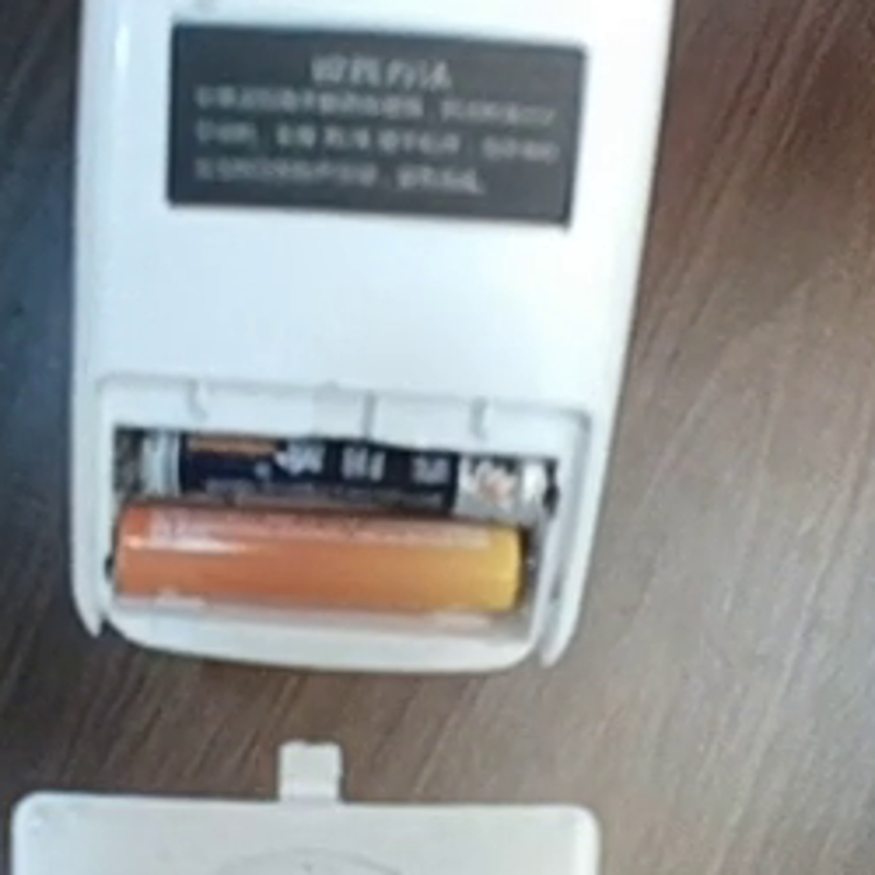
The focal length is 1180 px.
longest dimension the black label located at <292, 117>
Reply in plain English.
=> The length of the black label located at <292, 117> is about 3.5 centimeters.
